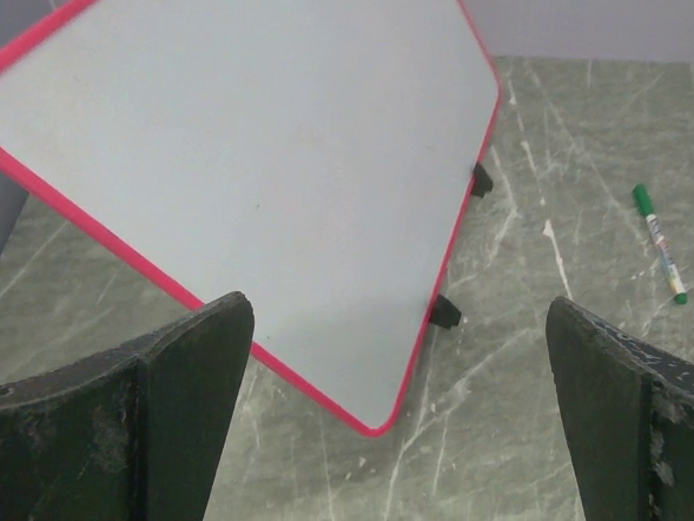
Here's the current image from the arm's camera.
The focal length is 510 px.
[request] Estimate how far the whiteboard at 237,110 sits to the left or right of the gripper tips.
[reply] Left by 10 centimetres
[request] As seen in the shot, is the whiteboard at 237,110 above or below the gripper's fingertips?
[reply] Above
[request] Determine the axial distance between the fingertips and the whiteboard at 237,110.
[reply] 15 centimetres
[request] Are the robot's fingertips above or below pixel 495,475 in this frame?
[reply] Above
